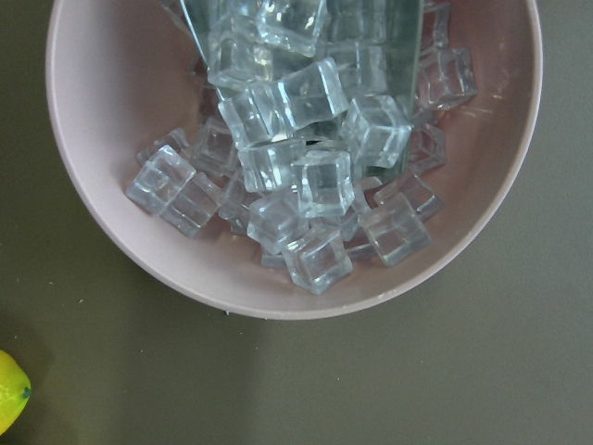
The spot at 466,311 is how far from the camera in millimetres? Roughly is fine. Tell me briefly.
The scene depth at the spot at 466,311 is 272 mm.

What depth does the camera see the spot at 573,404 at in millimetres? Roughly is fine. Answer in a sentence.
The distance between the lens and the spot at 573,404 is 272 mm.

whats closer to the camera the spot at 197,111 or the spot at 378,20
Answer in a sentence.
Of the spot at 197,111 and the spot at 378,20, the lower depth value goes to the spot at 378,20.

